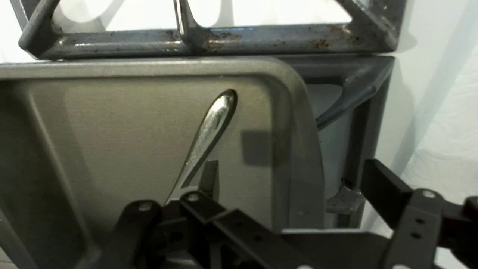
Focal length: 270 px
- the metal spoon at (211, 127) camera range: 19 cm.
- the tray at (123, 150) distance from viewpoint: 21 cm.
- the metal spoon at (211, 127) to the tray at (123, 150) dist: 8 cm.
